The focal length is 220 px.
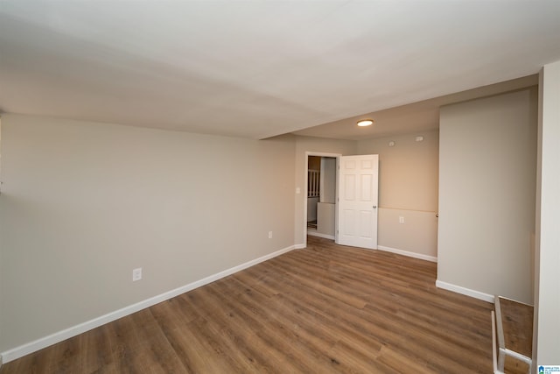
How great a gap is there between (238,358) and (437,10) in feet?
8.02

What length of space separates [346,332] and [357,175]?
10.4ft

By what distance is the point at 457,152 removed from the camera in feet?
8.78

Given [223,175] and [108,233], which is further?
[223,175]

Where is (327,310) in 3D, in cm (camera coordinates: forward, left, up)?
(236, -52, -134)

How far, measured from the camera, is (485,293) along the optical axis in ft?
8.30

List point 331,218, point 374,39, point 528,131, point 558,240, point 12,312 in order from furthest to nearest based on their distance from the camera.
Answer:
point 331,218
point 528,131
point 12,312
point 558,240
point 374,39

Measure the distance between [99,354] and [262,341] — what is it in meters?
1.35

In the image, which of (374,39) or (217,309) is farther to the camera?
(217,309)

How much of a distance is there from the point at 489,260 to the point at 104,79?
3.97 metres

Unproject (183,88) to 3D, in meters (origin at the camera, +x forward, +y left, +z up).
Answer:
(1.52, 0.68, 0.69)

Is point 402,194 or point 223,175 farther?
point 402,194

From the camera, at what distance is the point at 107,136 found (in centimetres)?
224

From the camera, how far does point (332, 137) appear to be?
4516 millimetres

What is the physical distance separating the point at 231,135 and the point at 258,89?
5.52 feet

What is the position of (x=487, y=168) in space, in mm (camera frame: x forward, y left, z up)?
(2484, -2382, 211)

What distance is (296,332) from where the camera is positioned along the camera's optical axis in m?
2.02

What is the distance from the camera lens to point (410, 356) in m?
1.74

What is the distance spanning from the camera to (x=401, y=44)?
1.05m

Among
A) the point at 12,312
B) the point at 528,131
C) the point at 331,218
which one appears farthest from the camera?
the point at 331,218

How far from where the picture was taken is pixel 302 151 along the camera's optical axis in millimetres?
4398

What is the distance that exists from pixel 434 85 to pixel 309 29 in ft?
3.74

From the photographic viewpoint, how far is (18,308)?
1812mm
